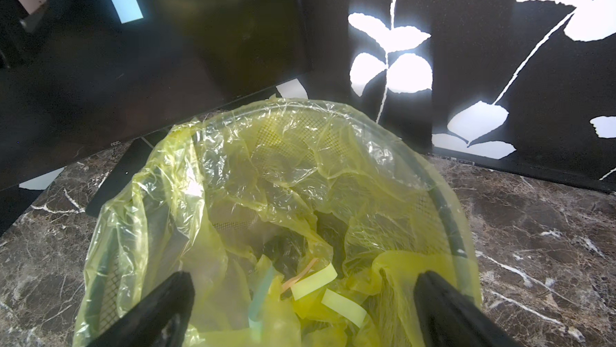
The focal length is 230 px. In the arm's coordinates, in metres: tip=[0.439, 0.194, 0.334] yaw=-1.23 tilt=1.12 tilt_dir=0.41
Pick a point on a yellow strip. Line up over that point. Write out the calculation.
Yellow strip: at (344, 306)
Spot straight below the gripper: (330, 323)
Offset right in the image ~ 0.020 m
Offset up in the image ~ 0.017 m
Image right, in the arm's axes = (cos(yaw), sin(yaw)) = (cos(-1.23), sin(-1.23)) = (0.334, -0.942)
Image up, in the arm's axes = (-sin(yaw), cos(yaw)) = (0.942, 0.334)
Move = offset right * image right + offset up * image up = 0.020 * (0.334, -0.942) + 0.017 * (0.942, 0.334) = (0.023, -0.013) m
Target = tip + move = (0.439, 0.194) + (0.023, -0.013) = (0.462, 0.181) m
Distance to move = sqrt(0.023**2 + (-0.013)**2) = 0.026 m
Lined up before the move (within 0.02 m)? 0.026 >= 0.02, so no
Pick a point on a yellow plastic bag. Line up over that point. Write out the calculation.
Yellow plastic bag: at (275, 188)
Spot straight below the gripper: (330, 323)
Offset right in the image ~ -0.055 m
Offset up in the image ~ 0.123 m
Image right, in the arm's axes = (cos(yaw), sin(yaw)) = (cos(-1.23), sin(-1.23)) = (0.334, -0.942)
Image up, in the arm's axes = (-sin(yaw), cos(yaw)) = (0.942, 0.334)
Move = offset right * image right + offset up * image up = -0.055 * (0.334, -0.942) + 0.123 * (0.942, 0.334) = (0.097, 0.093) m
Target = tip + move = (0.439, 0.194) + (0.097, 0.093) = (0.536, 0.287) m
Distance to move = sqrt(0.097**2 + 0.093**2) = 0.134 m
Lined up before the move (within 0.02 m)? 0.134 >= 0.02, so no
